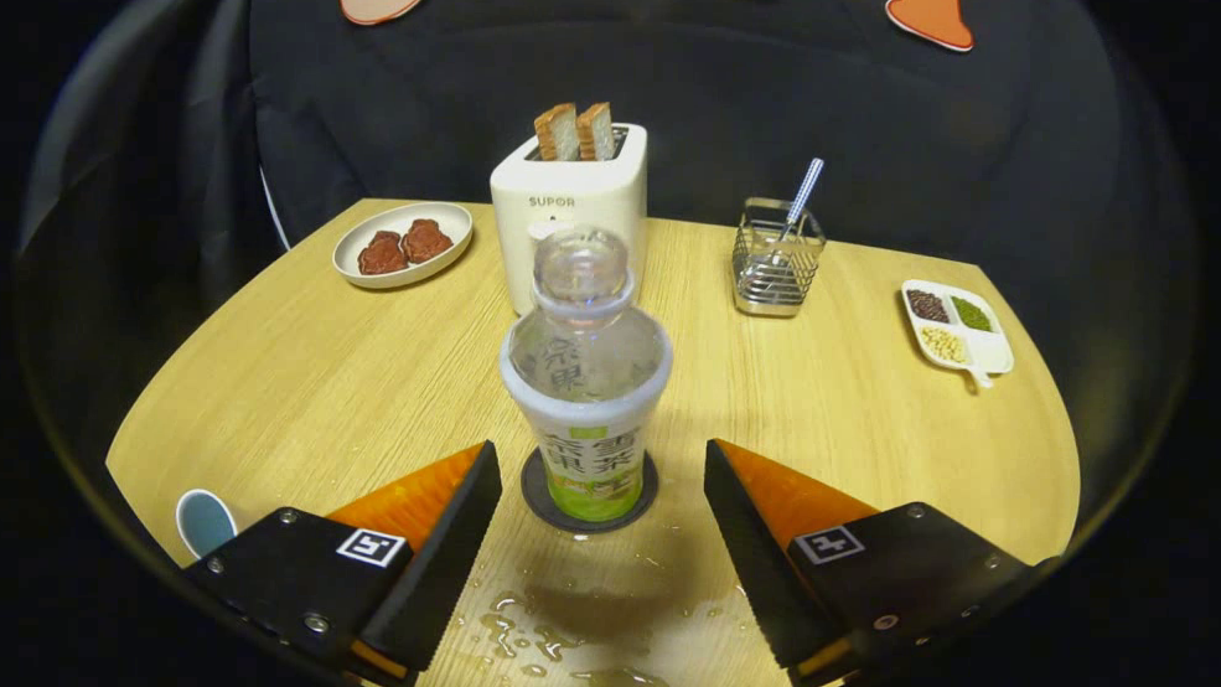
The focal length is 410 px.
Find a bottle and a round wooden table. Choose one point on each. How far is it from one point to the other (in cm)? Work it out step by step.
Bottle: at (586, 382), depth ≈ 12.1 cm
Round wooden table: at (321, 382), depth ≈ 31.7 cm
Offset across the image ≈ 28.1 cm
Depth offset = 31.7 − 12.1 = 19.6 cm
Total distance = √(offset across the image² + depth offset²) = √(28.1² + 19.6²) = 34.3 cm
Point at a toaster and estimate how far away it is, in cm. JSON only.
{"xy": [569, 208], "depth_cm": 28.6}
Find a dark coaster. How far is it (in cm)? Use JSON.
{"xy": [541, 500], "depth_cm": 22.5}
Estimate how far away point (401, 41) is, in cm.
50.1
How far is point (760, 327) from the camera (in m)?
0.366
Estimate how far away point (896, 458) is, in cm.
23.2
